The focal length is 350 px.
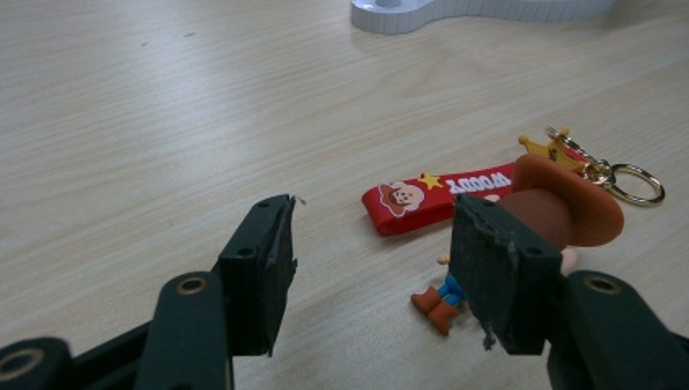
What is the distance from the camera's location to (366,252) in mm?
134

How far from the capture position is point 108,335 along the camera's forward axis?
113 millimetres

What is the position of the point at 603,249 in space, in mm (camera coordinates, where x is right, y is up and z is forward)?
(99, -21, 134)

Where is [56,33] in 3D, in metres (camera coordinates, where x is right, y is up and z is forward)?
(-0.226, 0.127, 0.274)

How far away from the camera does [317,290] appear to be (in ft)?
0.41

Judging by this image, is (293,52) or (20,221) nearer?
(20,221)

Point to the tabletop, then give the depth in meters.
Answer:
(164, 122), 0.192 meters

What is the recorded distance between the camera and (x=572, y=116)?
191mm

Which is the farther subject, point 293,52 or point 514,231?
point 293,52

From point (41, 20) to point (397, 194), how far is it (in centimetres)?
34.5

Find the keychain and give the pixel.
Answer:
(489, 202)

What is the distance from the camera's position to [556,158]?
0.483 ft

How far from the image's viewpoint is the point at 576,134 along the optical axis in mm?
181

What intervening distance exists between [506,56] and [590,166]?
0.396 ft

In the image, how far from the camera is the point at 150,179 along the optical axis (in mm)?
162

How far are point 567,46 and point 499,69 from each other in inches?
2.54

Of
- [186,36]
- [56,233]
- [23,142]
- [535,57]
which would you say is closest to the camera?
[56,233]

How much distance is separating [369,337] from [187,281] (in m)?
0.07

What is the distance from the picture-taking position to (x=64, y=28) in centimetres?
28.0
